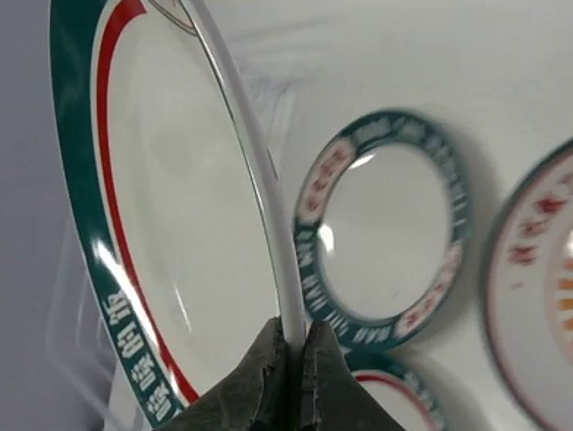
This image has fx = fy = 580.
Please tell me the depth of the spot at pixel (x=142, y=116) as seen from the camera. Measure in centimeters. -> It's 21.3 cm away.
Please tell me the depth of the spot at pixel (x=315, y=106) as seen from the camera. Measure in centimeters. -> It's 59.4 cm away.
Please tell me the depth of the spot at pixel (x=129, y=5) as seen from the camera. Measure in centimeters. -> It's 18.0 cm away.
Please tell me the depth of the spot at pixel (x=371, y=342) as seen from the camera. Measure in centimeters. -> It's 45.6 cm away.
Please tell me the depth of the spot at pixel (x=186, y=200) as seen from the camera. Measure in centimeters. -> It's 20.9 cm away.
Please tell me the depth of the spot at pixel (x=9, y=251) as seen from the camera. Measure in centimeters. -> It's 82.3 cm away.
